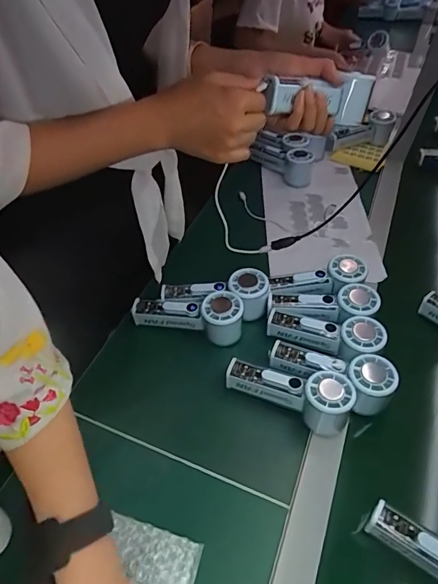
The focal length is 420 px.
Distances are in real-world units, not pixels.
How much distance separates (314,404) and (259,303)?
0.18 metres

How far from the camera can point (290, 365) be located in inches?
21.33

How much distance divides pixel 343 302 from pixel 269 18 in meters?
1.12

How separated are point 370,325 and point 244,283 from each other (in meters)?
0.18

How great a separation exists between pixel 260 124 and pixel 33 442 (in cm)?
36.6

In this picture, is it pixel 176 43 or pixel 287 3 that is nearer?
pixel 176 43

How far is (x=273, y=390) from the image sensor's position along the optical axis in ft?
1.68

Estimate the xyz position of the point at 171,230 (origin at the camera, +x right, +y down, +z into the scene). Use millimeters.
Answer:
(-70, -90, 620)

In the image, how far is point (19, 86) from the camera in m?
0.37

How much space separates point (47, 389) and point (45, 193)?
8.70 inches

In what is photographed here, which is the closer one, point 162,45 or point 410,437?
point 162,45

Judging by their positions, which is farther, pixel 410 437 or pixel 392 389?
pixel 410 437

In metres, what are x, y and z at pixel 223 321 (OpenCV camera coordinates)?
(0.006, 0.038, 0.551)

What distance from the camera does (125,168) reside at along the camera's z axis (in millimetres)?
463

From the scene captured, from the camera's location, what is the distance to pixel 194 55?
21.46 inches

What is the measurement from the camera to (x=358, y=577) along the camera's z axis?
0.49 metres

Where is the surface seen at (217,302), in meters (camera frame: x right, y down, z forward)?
(-0.002, 0.014, 0.575)

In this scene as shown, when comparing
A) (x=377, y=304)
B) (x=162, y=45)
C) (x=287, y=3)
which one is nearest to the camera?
(x=162, y=45)

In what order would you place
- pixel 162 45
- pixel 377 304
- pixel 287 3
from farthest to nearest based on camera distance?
pixel 287 3
pixel 377 304
pixel 162 45

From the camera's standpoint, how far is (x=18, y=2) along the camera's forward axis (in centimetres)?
31.4

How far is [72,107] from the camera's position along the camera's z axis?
0.40m

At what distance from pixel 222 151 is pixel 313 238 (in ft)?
1.22

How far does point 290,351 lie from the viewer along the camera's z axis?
0.55 metres
